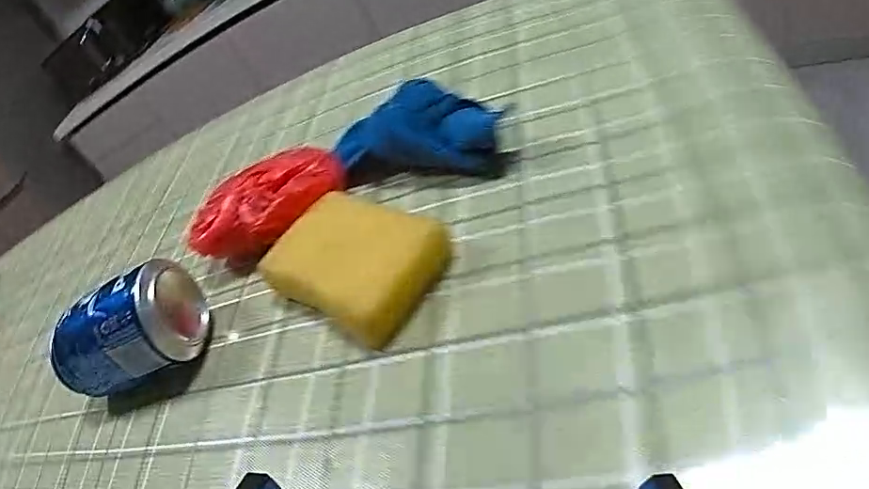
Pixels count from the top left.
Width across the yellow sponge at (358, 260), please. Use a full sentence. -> The breadth of the yellow sponge at (358, 260) is about 6 cm.
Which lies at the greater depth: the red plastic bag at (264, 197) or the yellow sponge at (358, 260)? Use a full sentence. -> Comparing how far the red plastic bag at (264, 197) and the yellow sponge at (358, 260) are from the camera, the farther is the red plastic bag.
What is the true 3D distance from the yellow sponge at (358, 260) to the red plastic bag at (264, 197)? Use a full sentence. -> In the real scene, the yellow sponge at (358, 260) and the red plastic bag at (264, 197) are separated by 10 cm, point to point.
